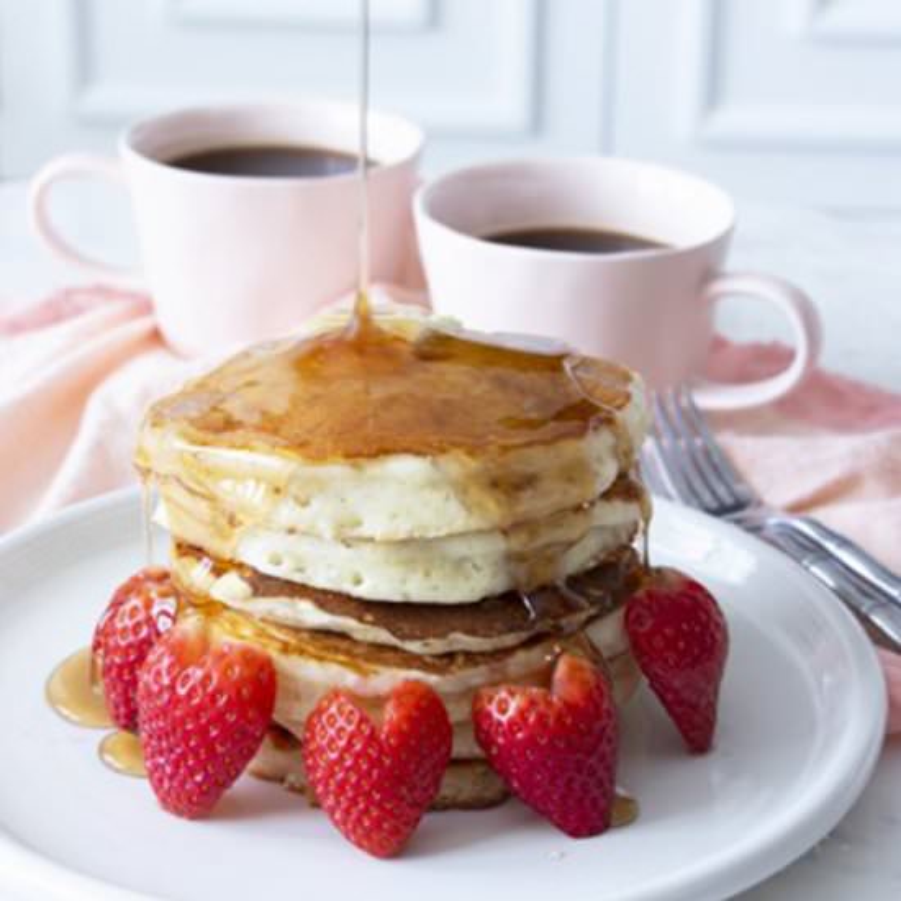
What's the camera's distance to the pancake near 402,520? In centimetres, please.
Roughly 66.8 centimetres.
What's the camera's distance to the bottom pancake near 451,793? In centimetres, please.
Roughly 68.5 centimetres.
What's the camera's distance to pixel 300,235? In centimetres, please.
Roughly 96.2 centimetres.
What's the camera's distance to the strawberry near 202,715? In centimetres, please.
Roughly 66.8 centimetres.
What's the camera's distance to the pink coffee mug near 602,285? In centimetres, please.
Roughly 91.2 centimetres.
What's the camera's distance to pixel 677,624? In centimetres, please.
Roughly 70.2 centimetres.
